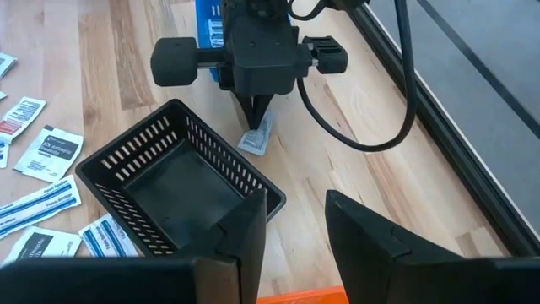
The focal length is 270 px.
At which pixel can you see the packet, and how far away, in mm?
(256,138), 324 mm

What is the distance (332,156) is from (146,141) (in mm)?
205

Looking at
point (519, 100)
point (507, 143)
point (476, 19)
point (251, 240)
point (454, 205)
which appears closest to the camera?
point (251, 240)

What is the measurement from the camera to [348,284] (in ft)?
0.27

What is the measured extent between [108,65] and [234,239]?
1.258ft

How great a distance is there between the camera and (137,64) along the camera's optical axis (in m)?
0.36

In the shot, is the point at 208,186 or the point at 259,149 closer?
the point at 208,186

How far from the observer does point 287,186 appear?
301 mm

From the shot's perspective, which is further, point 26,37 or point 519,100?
point 519,100

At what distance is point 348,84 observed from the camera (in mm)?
374

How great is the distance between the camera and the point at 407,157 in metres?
0.33

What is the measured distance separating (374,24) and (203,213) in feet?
1.20

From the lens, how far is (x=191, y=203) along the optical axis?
0.28m

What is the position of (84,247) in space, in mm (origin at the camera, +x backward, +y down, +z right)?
(-258, 90, -177)

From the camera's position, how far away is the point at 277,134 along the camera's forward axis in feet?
1.08

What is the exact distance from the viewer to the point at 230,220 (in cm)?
7.7

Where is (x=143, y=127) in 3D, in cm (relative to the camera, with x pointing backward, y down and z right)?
(-26.6, -2.4, -12.5)

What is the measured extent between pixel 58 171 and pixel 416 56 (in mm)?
1822
